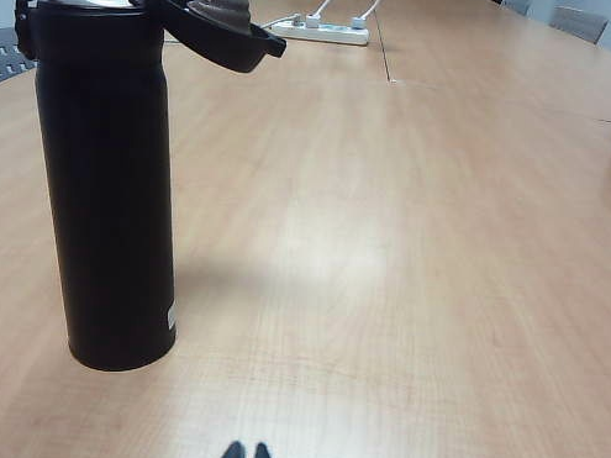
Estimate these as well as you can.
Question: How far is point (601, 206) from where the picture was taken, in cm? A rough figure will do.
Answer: 63

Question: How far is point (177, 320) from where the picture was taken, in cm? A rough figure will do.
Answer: 38

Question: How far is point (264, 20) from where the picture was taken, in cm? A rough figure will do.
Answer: 190

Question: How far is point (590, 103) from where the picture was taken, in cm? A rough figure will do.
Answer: 110

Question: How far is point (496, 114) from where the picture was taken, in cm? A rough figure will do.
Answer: 98

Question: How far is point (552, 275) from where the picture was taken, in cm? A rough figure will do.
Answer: 48

